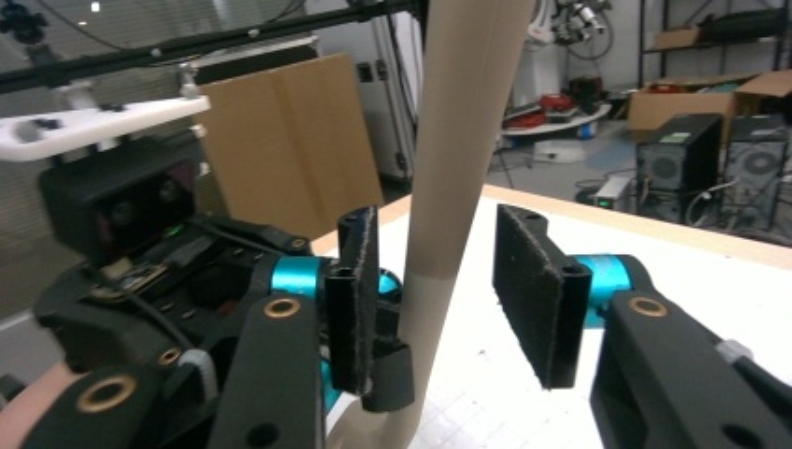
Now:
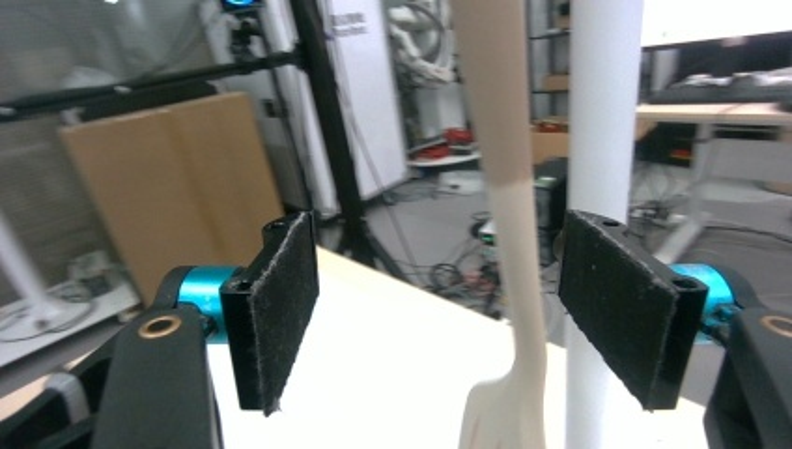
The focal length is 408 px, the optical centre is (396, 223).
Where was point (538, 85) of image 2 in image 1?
[649, 43]
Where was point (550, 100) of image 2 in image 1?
[660, 60]
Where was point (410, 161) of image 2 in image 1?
[502, 130]
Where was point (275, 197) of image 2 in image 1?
[372, 164]
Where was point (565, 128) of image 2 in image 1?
[684, 88]
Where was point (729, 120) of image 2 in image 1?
out of view
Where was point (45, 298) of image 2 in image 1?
hidden
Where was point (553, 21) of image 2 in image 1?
out of view
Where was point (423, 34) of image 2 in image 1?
out of view
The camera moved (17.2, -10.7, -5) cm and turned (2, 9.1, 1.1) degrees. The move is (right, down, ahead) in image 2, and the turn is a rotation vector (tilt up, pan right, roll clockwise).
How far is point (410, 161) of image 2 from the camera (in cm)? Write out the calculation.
Match in image 1: (502, 130)
Lens distortion: small
With the camera's turn undone = (502, 130) rotated by (-2, -9.1, -1.1) degrees = (433, 146)
Disparity in x = 433 - 410 = 23 px
Pixels from centre = 433 - 396 = 37 px
Depth = (focal length × move right - pixels from centre × move ahead) / disparity = (408 × 17.2 - 37 × (-5)) / 23 = (7017.6 - (-185)) / 23 = 7202.6 / 23 = 313.2 cm
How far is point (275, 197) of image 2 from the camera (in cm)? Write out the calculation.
Match in image 1: (372, 164)
Lens distortion: small
With the camera's turn undone = (372, 164) rotated by (-2, -9.1, -1.1) degrees = (305, 178)
Disparity in x = 305 - 275 = 30 px
Pixels from centre = 305 - 396 = -91 px
Depth = (focal length × move right - pixels from centre × move ahead) / disparity = (408 × 17.2 - (-91) × (-5)) / 30 = (7017.6 - 455) / 30 = 6562.6 / 30 = 218.8 cm
